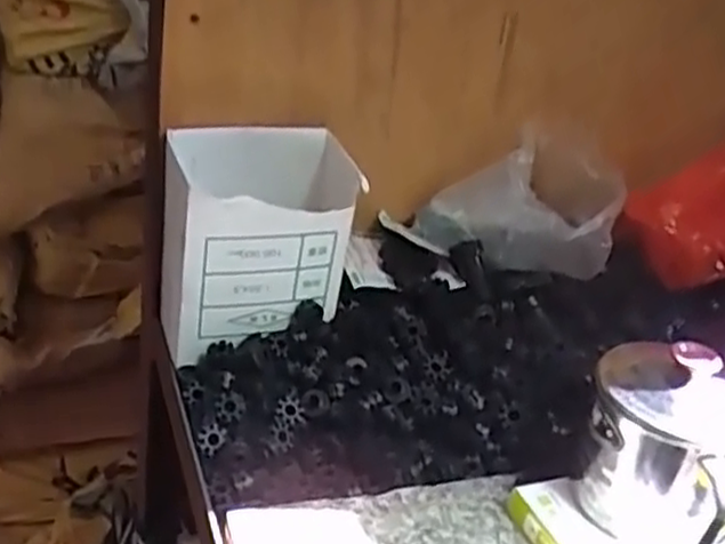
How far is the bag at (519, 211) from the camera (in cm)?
60.6
